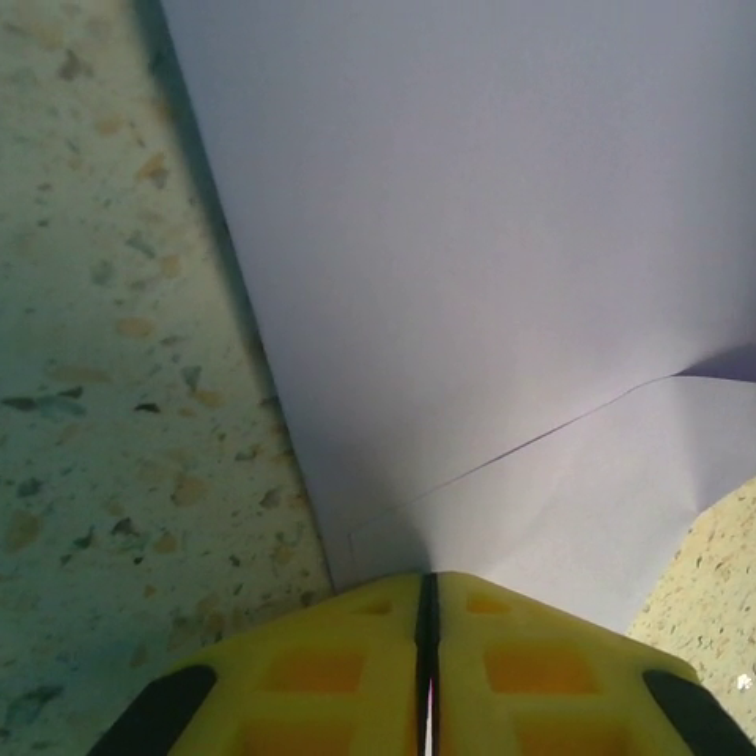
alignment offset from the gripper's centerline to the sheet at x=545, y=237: right by 1.6cm, up by 5.2cm
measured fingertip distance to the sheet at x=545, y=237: 5.7cm
